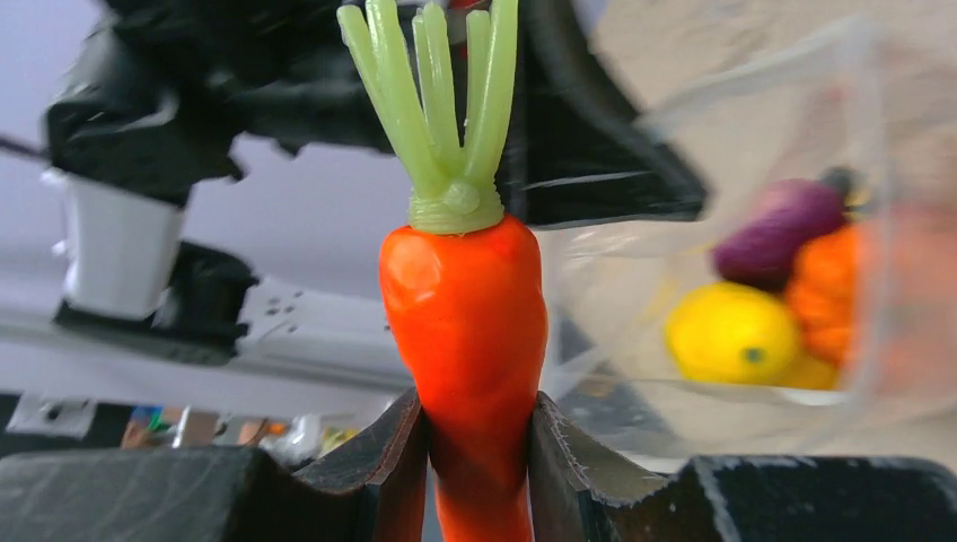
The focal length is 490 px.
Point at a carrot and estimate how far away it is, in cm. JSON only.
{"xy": [459, 260], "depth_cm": 9.6}
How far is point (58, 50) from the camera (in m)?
0.53
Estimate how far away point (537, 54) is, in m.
0.16
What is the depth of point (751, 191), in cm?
40.9
